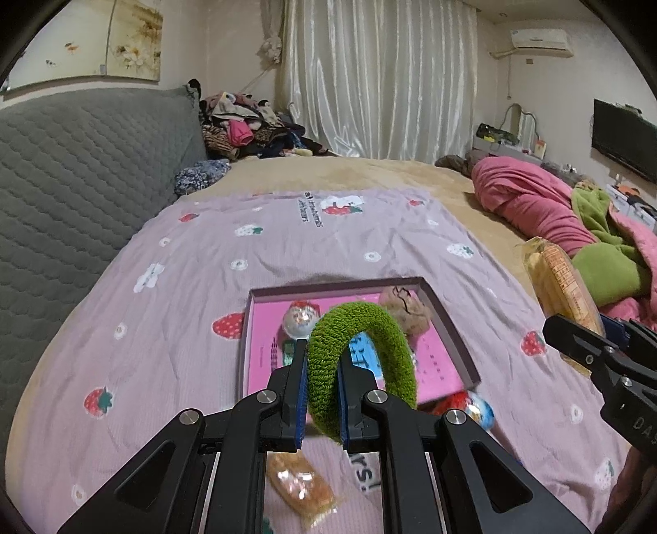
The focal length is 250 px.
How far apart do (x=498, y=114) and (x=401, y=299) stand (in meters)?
3.479

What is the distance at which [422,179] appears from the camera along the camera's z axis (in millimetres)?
1106

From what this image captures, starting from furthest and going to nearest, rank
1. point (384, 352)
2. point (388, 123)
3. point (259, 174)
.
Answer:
point (388, 123) → point (259, 174) → point (384, 352)

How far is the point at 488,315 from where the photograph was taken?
1.287 feet

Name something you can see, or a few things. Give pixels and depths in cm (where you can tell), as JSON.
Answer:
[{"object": "grey quilted headboard", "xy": [82, 173]}, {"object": "shallow pink-lined box", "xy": [438, 360], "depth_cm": 32.9}, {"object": "wide bed", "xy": [369, 176], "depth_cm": 108.7}, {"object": "fuzzy green hair ring", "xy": [361, 362]}, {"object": "lilac strawberry-print bed sheet", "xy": [197, 287], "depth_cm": 44.1}, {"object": "dark television", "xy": [624, 139]}]

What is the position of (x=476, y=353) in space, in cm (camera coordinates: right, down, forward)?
(23.6, 11.2, 33.1)

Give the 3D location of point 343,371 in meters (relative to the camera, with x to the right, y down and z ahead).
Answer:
(0.007, 0.036, 0.096)

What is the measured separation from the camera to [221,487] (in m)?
0.040

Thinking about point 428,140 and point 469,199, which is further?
point 428,140

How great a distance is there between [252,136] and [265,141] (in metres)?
0.123

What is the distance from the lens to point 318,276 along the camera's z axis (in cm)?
45.9

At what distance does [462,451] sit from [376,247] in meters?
0.519

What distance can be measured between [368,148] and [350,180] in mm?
1598

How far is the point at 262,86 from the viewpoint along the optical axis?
187.3 cm

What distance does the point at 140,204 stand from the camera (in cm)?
71.8

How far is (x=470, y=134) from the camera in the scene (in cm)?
232.3

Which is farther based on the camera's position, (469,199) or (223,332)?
(469,199)

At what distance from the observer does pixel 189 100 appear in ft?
3.668
